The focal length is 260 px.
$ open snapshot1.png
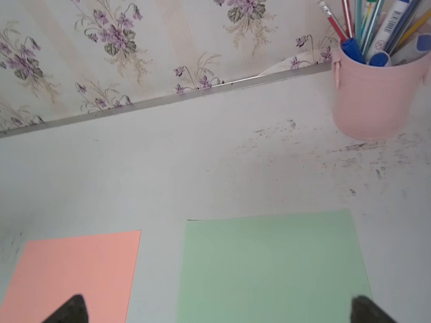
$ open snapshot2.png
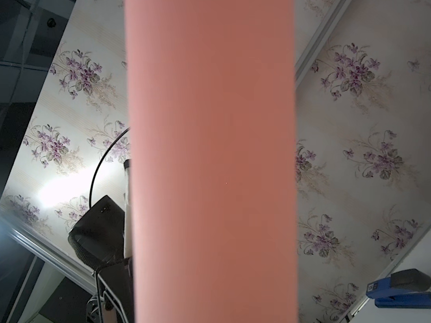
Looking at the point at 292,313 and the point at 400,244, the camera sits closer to the point at 292,313.
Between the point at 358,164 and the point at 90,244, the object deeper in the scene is the point at 358,164.
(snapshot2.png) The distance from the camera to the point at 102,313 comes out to 32.8 centimetres.
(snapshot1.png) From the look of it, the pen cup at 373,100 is 31.4 centimetres from the camera.
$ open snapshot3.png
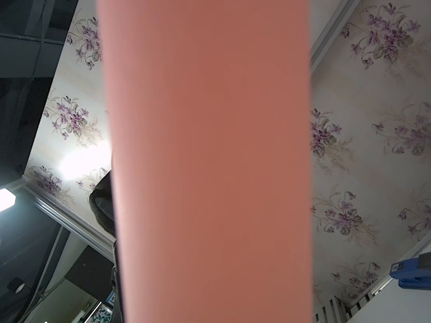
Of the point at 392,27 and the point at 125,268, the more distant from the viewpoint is the point at 392,27.
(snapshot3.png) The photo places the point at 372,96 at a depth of 57.1 centimetres.
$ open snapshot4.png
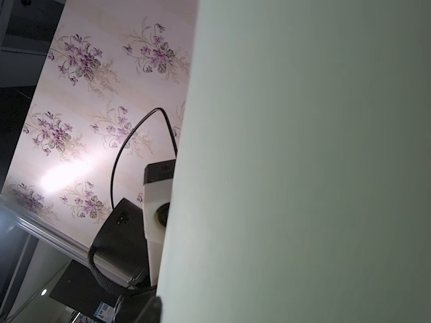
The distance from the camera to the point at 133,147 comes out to 73.0 centimetres.
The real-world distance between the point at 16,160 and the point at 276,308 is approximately 91.8 centimetres.
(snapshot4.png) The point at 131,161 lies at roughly 74.1 centimetres from the camera.
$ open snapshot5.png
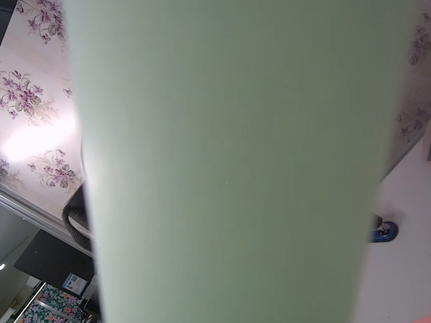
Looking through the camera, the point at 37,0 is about 60.8 centimetres away.
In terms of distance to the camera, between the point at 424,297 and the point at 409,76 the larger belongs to the point at 409,76.
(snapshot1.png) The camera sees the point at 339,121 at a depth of 37.5 centimetres.
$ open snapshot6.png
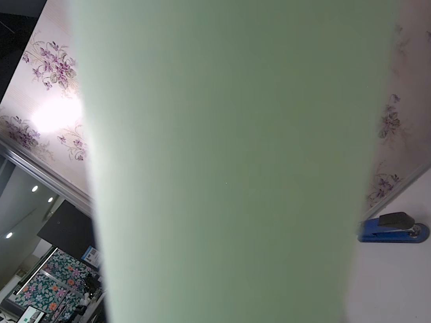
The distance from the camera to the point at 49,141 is 75.0 centimetres.
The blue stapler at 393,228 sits 56.8 centimetres from the camera.
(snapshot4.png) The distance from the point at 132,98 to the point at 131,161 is 16.2 centimetres.
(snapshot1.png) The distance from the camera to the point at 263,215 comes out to 34.6 centimetres.
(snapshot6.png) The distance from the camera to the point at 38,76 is 68.4 centimetres.
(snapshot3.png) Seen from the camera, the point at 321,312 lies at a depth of 72.3 centimetres.
